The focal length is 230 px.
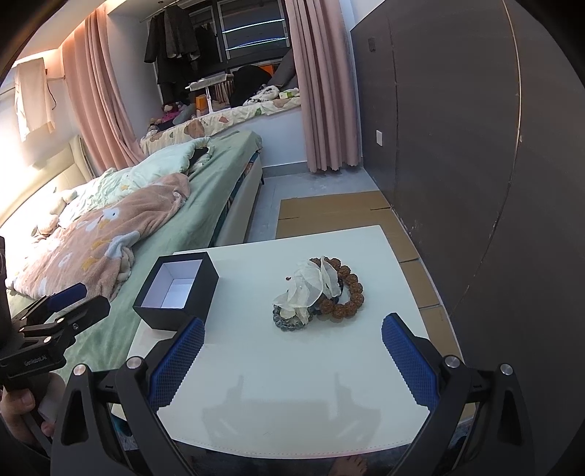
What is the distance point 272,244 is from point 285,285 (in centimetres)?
10.8

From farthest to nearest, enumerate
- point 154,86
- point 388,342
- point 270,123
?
point 154,86, point 270,123, point 388,342

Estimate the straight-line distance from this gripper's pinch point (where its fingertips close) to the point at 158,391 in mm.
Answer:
88

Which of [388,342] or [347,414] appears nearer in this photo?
[388,342]

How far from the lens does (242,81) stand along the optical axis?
1575mm

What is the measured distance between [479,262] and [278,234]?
97.7 cm

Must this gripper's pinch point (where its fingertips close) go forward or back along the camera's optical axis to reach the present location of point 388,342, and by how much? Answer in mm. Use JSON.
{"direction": "back", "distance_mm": 30}

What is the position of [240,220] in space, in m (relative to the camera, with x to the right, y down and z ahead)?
(-0.242, -0.138, 1.024)

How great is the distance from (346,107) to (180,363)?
174.6cm

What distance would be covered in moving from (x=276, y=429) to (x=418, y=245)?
99.2 cm

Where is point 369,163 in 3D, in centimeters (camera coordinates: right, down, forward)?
(59.4, -67.1, 157.2)

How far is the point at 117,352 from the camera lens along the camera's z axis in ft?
0.90

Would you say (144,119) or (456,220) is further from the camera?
(144,119)

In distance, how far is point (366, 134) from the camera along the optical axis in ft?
4.88

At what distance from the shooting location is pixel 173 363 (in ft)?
0.24

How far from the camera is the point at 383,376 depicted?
21.1cm

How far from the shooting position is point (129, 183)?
0.83 metres

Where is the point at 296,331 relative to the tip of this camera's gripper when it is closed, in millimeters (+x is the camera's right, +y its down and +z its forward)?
(4, 70, 153)

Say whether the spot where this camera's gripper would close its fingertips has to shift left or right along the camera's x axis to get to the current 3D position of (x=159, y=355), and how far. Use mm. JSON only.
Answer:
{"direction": "left", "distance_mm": 53}

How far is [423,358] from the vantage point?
0.221ft

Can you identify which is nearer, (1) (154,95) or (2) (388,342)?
(2) (388,342)

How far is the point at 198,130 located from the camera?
1.58m

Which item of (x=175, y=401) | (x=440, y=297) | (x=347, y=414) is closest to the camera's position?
(x=347, y=414)

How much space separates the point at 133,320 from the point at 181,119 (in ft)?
7.67

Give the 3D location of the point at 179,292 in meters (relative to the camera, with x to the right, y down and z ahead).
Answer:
(-0.203, 0.076, 0.363)

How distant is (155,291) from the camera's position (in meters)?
0.33

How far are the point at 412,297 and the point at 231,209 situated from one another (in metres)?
0.84
